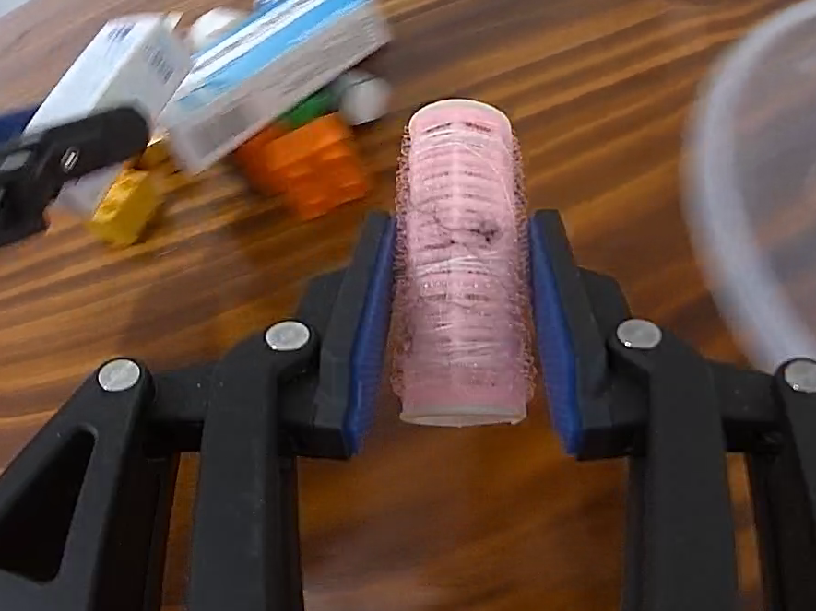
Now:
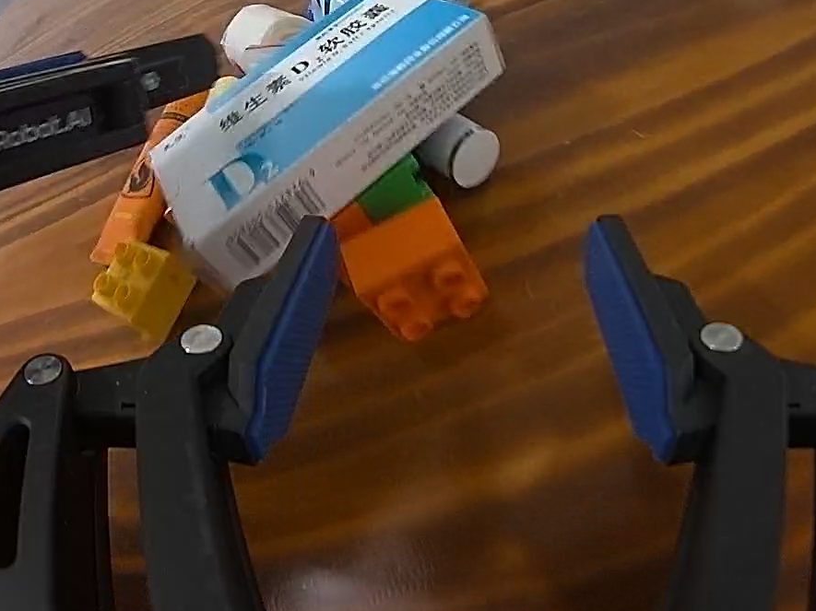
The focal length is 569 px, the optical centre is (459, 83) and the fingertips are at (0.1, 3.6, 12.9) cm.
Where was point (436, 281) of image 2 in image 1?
[327, 164]
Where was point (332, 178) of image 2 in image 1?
[264, 96]
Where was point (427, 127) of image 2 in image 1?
[333, 71]
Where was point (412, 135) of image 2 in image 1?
[322, 75]
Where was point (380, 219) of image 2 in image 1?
[297, 127]
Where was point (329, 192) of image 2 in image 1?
[262, 107]
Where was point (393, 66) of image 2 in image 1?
[309, 30]
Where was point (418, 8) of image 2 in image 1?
out of view
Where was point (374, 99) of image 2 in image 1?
[293, 47]
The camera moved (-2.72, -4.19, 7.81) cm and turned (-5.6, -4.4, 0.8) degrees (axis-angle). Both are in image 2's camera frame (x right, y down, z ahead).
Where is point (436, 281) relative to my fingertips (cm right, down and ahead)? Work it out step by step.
Same point in image 1: (327, 164)
Lens distortion: small
Corrected for the turn = (327, 164) rotated by (5.6, 4.4, -0.8) degrees = (374, 109)
Parallax in y = 109 - 281 = -172 px
Pixels from centre = 109 - 83 = 26 px
Depth = (focal length * move down - pixels from centre * move ahead) / parallax = (569 * (-4.19) - 26 * 7.81) / (-172) = (-2384.11 - 203.06) / (-172) = -2587.17 / (-172) = 15.0 cm
Right of the camera ≈ -0.6 cm
Down from the camera ≈ 5.4 cm
Offset = (right, down, depth) - fingertips = (-0.6, 5.4, 15.0) - (0.1, 3.6, 12.9) = (-0.7, 1.8, 2.1) cm
Between the fingers? no
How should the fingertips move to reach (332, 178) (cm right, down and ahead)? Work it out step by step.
Same point in image 1: (264, 96)
Lens distortion: small
Corrected for the turn = (264, 96) rotated by (5.6, 4.4, -0.8) degrees = (311, 43)
Parallax in y = 43 - 178 = -135 px
Pixels from centre = 43 - 83 = -40 px
Depth = (focal length * move down - pixels from centre * move ahead) / parallax = (569 * (-4.19) - (-40) * 7.81) / (-135) = (-2384.11 - (-312.4)) / (-135) = -2071.71 / (-135) = 15.3 cm
Right of the camera = (x - centre x) * depth / focal length = (332 - 459) * 15.3 / 569 = -3.4 cm
Down from the camera = (y - centre y) * depth / focal length = (178 - 83) * 15.3 / 569 = 2.6 cm
Offset = (right, down, depth) - fingertips = (-3.4, 2.6, 15.3) - (0.1, 3.6, 12.9) = (-3.5, -1.0, 2.4) cm
Between the fingers? no
